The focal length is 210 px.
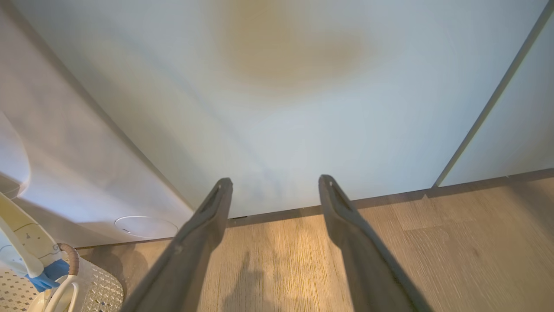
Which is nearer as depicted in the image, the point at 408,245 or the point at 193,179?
the point at 193,179

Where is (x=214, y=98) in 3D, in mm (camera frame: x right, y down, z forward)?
(-61, -57, 204)

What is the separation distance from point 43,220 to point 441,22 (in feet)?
2.09

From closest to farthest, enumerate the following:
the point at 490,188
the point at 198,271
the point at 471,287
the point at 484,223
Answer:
the point at 198,271, the point at 471,287, the point at 484,223, the point at 490,188

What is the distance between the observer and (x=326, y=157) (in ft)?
0.94

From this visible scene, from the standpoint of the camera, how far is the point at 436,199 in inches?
17.49

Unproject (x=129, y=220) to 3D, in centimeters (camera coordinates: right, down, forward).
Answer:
(-26.8, 11.5, 37.6)

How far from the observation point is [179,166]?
0.901 ft

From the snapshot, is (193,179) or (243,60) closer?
(243,60)

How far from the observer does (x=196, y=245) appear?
0.07 metres

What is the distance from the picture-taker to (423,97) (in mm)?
225

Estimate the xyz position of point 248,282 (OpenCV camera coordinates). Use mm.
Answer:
(-54, 239, 399)

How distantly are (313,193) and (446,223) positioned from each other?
0.963ft

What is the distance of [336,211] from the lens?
0.08 metres

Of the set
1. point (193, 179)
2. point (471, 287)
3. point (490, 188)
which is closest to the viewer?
point (193, 179)

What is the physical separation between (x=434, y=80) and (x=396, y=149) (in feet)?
0.34

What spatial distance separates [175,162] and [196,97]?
10.8 cm

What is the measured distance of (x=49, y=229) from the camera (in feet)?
1.27

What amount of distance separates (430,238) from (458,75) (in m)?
0.33

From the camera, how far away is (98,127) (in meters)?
0.22

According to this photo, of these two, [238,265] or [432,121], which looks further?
[238,265]

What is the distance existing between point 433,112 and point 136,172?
0.38 meters

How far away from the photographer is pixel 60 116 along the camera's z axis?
0.20 m
